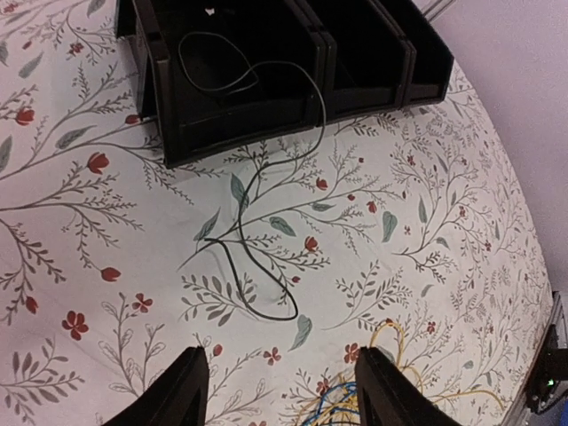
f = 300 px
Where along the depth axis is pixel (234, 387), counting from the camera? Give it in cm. 17.2
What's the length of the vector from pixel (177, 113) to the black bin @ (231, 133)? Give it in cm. 4.2
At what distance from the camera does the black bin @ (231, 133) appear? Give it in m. 0.189
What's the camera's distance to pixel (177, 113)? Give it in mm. 155
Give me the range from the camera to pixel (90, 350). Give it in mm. 142
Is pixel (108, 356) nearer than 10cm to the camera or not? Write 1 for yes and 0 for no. 0
